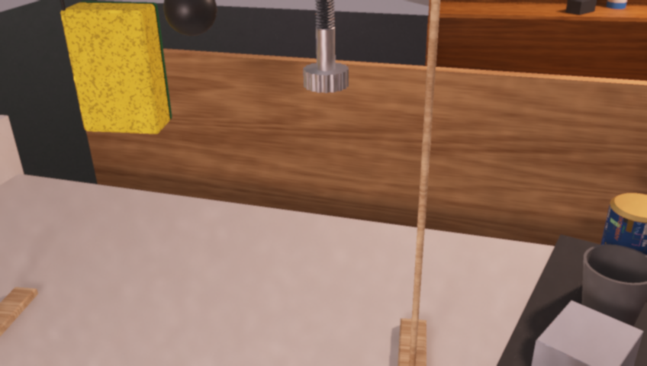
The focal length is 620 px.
How far back from the lens is the cup at (x=611, y=291)? Roughly is fine. 660mm
Which one is deeper in the image, pixel (x=574, y=252) or the sponge at (x=118, y=65)? Pixel (x=574, y=252)
From where this photo was taken, how far away is pixel (x=586, y=264)? Roughly is fine. 680mm
i need the depth for pixel (x=388, y=255)
Roughly is fine. 854mm
Can you tell how far pixel (x=150, y=116) is from the camera? Roughly is fine. 555mm
How far away from the viewer does pixel (x=597, y=258) sit? Roughly is fine. 715mm
Between pixel (x=121, y=77) and pixel (x=643, y=318), which is at greater depth? Pixel (x=643, y=318)
How far is the cup at (x=611, y=291) away from the sponge at (x=118, y=65)? Roughly is fine. 546mm
